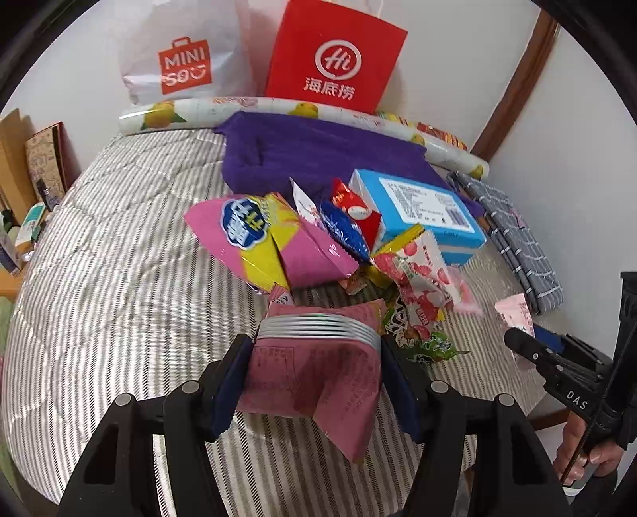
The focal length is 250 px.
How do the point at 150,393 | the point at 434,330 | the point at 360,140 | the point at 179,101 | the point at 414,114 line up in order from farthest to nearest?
the point at 414,114 → the point at 360,140 → the point at 179,101 → the point at 434,330 → the point at 150,393

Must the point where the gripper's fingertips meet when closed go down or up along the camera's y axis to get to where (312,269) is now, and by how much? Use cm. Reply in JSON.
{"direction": "up", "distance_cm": 3.9}

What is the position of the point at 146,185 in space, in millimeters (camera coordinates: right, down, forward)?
(-200, -108, 227)

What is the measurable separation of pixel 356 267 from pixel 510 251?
348mm

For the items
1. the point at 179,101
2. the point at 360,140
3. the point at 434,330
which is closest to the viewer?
the point at 434,330

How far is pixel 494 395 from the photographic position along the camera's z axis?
181 mm

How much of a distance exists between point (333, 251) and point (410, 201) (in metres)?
0.109

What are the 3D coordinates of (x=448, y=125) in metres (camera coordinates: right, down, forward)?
(0.401, -0.451, 0.548)

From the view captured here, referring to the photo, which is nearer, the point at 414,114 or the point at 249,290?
the point at 249,290

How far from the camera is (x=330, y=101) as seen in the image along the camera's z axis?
381 millimetres

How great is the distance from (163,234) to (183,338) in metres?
0.106

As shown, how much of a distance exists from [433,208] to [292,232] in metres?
0.159

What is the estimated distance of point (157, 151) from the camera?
269 millimetres

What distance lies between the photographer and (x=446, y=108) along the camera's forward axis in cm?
49.9

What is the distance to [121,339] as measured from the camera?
0.434ft

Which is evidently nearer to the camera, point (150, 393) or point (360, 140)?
point (150, 393)

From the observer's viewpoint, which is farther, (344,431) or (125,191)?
(125,191)

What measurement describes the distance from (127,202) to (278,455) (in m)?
0.280

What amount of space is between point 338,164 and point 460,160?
1.240ft

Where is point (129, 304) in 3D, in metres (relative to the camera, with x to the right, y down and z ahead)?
(-0.142, 0.022, 0.149)

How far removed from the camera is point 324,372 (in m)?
0.092

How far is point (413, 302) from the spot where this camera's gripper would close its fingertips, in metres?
0.071

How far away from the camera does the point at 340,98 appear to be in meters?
0.377

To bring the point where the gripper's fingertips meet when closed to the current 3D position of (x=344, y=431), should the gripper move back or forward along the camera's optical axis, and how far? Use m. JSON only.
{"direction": "back", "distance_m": 0.047}

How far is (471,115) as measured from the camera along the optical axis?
51.2 centimetres

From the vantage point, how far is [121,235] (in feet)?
0.593

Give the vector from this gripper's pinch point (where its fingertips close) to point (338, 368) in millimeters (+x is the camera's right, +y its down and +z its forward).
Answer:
(10, 1, -39)
